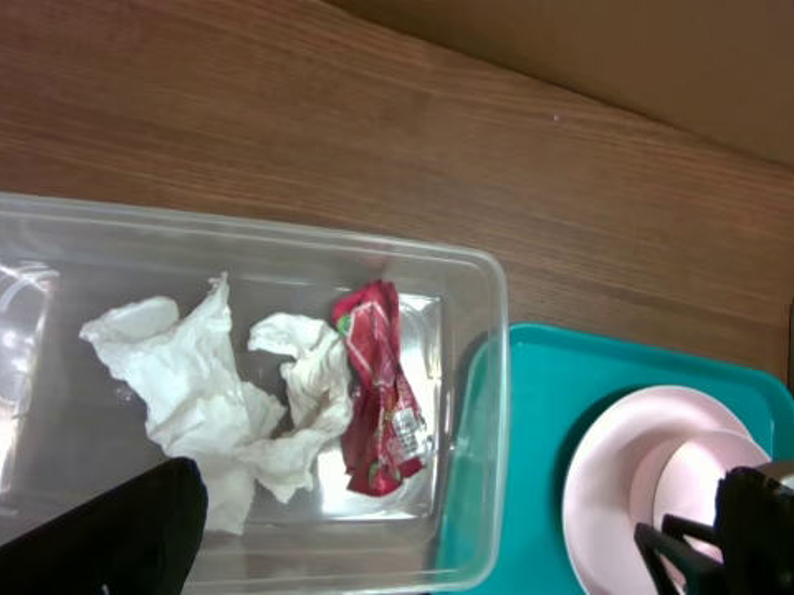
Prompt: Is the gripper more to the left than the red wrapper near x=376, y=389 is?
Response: No.

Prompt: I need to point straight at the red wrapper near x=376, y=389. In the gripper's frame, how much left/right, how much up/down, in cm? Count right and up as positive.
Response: (-6, -14)

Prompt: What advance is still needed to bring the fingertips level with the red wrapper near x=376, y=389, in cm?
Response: 22

